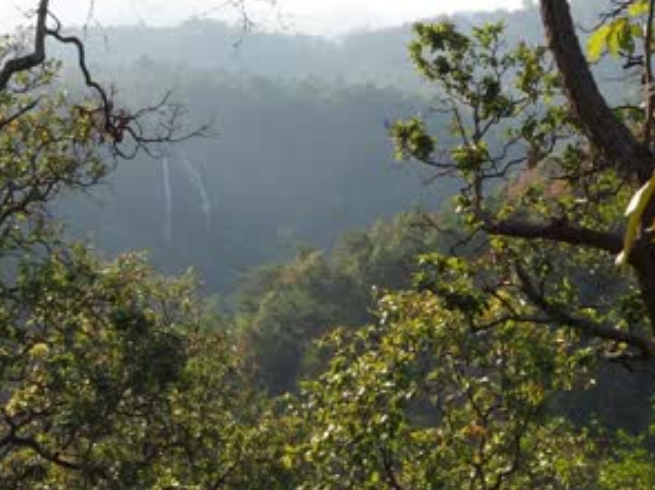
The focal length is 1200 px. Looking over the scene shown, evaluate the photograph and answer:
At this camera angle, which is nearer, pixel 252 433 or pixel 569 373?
pixel 569 373

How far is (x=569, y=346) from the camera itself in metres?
12.9

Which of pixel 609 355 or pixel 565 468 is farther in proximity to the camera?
pixel 565 468

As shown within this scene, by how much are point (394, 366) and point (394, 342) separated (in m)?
0.40

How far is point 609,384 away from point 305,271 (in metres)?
20.3

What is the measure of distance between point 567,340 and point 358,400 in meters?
2.04

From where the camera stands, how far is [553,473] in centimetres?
1248

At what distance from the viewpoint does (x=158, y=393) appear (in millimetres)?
11419

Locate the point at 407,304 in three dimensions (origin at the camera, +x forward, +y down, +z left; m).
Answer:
(12.19, 0.61, -0.80)

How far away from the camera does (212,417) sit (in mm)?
15119

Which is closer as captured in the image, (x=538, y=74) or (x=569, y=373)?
(x=538, y=74)

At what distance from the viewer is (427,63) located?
290 inches

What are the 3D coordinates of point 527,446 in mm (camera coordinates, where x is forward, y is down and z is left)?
(12270, 2042, -2007)

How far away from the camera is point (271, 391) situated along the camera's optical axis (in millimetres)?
51454

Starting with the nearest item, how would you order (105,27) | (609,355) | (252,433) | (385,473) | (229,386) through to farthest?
(609,355) < (105,27) < (385,473) < (252,433) < (229,386)

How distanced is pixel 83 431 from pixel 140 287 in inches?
93.7

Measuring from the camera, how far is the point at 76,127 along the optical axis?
11400mm

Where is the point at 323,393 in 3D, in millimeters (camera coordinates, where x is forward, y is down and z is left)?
(11040, 1372, 44)

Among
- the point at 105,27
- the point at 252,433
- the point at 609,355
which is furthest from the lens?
the point at 252,433

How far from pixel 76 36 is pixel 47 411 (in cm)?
431

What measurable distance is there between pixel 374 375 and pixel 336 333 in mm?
2136

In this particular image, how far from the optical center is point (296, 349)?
5391 centimetres

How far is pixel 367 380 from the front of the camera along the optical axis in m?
10.8
